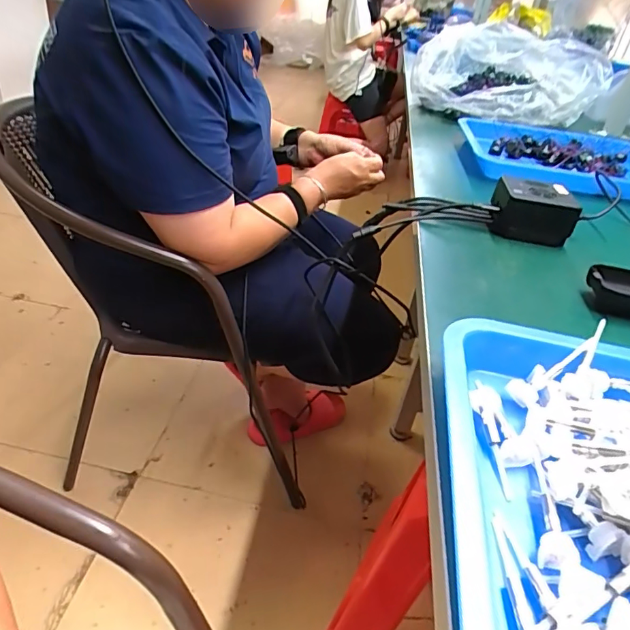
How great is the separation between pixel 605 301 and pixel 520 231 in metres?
0.14

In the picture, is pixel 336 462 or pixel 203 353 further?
pixel 336 462

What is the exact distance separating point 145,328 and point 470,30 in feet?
3.11

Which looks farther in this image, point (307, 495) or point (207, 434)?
point (207, 434)

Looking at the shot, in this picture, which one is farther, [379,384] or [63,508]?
[379,384]

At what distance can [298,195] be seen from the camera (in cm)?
77.0

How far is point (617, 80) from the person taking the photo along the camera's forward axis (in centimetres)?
107.0

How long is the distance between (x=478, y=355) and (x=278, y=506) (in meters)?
0.84

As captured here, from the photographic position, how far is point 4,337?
1.40 meters

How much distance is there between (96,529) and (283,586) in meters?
0.67

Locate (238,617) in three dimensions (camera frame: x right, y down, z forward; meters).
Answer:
(-0.140, 0.545, 0.867)

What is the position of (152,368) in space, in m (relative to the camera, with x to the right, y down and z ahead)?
(-0.472, 0.156, 1.372)

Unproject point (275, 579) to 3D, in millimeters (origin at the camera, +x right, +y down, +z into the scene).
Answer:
(-76, 504, 918)

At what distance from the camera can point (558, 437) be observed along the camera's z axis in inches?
10.83

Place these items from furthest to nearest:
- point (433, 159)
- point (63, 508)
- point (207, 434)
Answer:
point (207, 434), point (433, 159), point (63, 508)

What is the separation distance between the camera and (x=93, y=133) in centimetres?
60.7

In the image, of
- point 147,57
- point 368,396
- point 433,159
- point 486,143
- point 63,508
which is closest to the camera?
point 63,508

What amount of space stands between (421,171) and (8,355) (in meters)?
1.24

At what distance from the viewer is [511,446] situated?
27.5 cm

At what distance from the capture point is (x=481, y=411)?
0.29 meters

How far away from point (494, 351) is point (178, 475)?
0.94 m

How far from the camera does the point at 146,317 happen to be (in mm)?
830

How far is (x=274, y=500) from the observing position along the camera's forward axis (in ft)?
3.48
